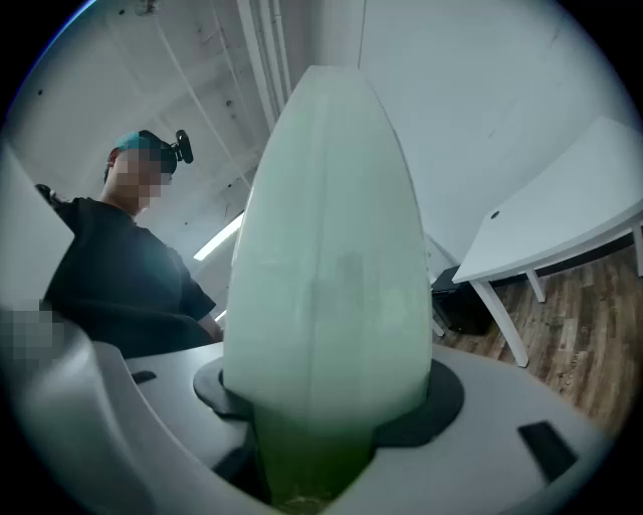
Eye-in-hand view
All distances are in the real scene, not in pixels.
est. distance the spot at (205, 275) to the spot at (214, 174)	2.36 m
dist the spot at (447, 256) to the spot at (234, 212)	3.53 m
depth reading for the spot at (234, 212)	2.72 m
the spot at (437, 273) z distance from camera	1.36 m
the spot at (447, 256) camera distance	1.40 m
